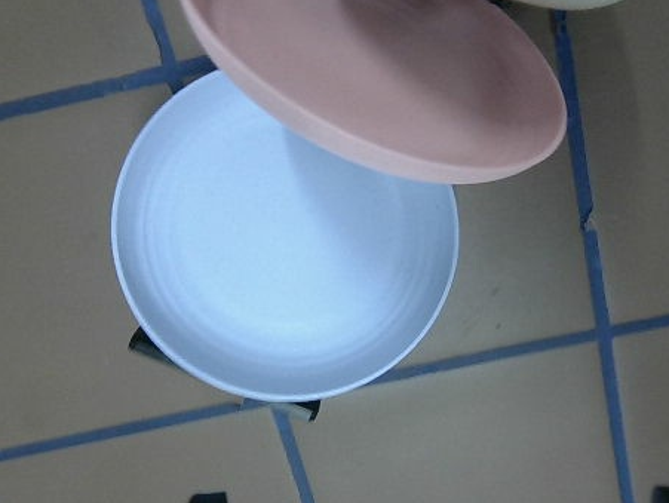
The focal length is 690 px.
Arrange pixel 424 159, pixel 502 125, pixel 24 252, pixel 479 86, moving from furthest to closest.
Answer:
pixel 24 252
pixel 479 86
pixel 502 125
pixel 424 159

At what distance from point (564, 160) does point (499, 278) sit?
93 millimetres

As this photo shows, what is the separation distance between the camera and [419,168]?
0.890 ft

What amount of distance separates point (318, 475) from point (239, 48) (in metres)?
0.356

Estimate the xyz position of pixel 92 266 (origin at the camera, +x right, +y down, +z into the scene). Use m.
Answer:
(-0.166, 0.010, 0.492)

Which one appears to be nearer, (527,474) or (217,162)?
(217,162)

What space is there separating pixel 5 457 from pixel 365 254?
0.327 m

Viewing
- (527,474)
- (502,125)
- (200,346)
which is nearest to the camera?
(502,125)

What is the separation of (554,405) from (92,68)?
1.307ft

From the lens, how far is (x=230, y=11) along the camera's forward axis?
12.65 inches

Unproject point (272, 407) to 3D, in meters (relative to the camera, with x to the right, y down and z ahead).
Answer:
(-0.045, 0.115, 0.515)

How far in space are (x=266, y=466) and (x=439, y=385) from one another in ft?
0.488

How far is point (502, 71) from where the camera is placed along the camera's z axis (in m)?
0.371

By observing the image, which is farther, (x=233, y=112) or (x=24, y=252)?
(x=24, y=252)

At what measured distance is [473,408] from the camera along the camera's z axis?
1.697 ft

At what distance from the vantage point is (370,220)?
1.475 ft

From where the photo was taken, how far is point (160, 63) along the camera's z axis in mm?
444

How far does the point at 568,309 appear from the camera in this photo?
1.600 feet

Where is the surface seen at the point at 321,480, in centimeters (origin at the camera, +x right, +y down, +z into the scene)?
(-1.0, 17.8, 54.2)

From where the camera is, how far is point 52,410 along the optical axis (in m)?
0.532

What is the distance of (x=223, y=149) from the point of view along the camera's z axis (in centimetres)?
44.5

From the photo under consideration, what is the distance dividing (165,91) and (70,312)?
17.3 cm

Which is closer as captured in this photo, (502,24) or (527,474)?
(502,24)
